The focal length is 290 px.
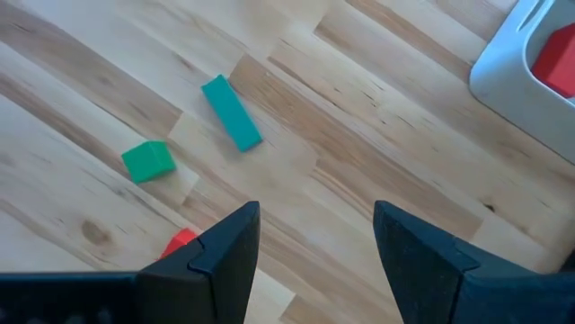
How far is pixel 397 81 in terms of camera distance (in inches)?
11.34

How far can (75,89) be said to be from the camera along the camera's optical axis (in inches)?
11.42

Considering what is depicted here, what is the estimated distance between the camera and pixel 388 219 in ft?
0.30

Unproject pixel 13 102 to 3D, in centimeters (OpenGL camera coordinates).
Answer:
(-28.3, 6.1, -29.1)

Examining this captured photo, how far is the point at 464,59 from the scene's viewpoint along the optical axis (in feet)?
0.94

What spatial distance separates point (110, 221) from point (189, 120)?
0.13m

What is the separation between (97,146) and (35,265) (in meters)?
0.14

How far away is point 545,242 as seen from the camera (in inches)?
11.44

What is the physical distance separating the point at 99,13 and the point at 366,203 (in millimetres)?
329

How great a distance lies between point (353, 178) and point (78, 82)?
0.29m

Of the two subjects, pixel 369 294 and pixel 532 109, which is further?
pixel 369 294

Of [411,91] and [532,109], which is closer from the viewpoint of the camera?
[532,109]

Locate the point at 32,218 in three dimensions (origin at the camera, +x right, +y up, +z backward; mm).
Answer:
(-265, -56, -293)

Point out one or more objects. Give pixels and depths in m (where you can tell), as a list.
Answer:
- red block (180,242)
- white bin (512,73): 0.217 m

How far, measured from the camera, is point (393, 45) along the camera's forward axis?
287 millimetres

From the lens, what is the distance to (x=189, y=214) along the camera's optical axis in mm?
292

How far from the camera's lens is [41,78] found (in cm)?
29.0

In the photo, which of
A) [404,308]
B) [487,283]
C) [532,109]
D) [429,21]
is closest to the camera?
[487,283]
